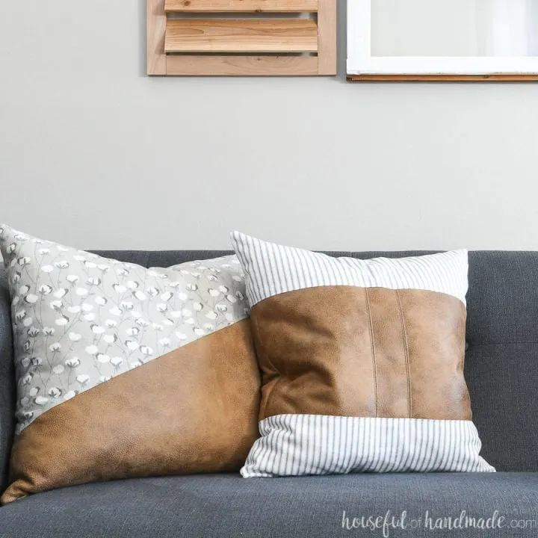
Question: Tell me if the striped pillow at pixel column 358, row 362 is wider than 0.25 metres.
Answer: yep

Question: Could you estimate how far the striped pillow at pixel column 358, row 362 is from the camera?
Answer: about 1.90 metres

